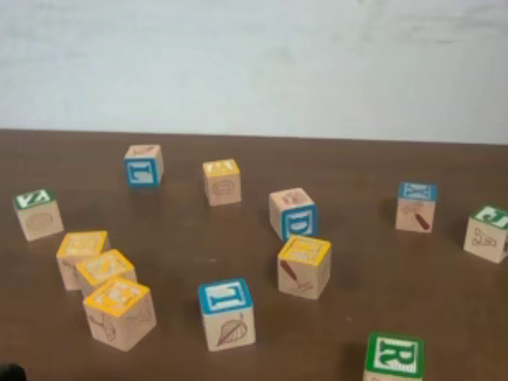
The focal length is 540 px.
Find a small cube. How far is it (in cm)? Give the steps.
Position in the image: (490, 238)
Opposite edges: (483, 258), (500, 208)
Apparent span = √((500 − 483)² + (258 − 208)²) = 53 px
True span ≈ 4.2 cm
Distance = focal length × true span ÷ apparent span = 540 × 4.2 ÷ 53 = 42.8 cm
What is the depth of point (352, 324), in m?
0.357
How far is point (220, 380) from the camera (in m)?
0.315
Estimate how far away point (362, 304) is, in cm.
37.4
